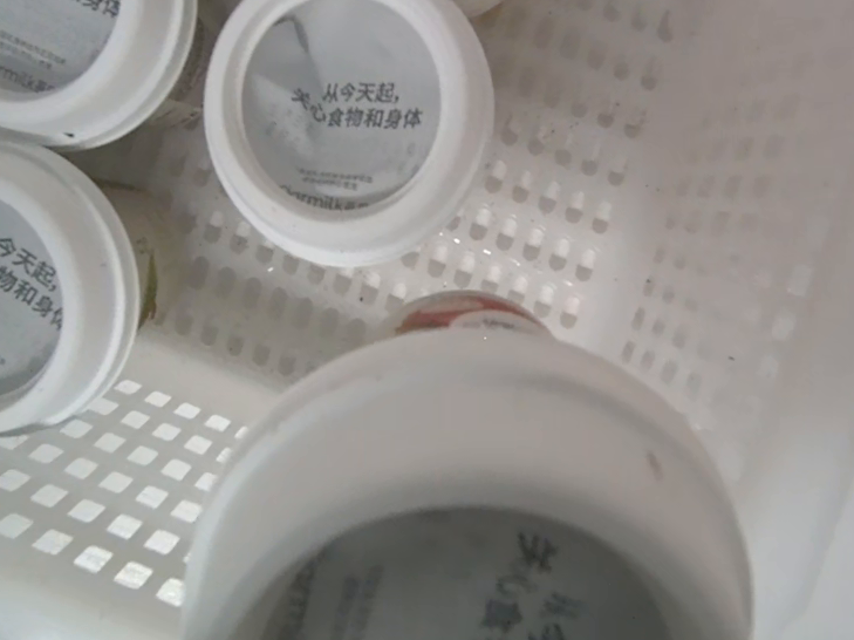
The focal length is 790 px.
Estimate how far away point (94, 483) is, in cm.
20.7
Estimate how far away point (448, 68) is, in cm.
19.1
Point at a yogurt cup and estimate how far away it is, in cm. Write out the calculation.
Location: (349, 82)
Opposite edges: (205, 109), (493, 109)
Size in pixels = 493 - 205 = 288 px
Real size ≈ 7.0 cm
Depth = focal length * real size / size in pixels = 790 * 7.0 / 288 = 19.2 cm
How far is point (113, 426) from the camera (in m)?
0.232
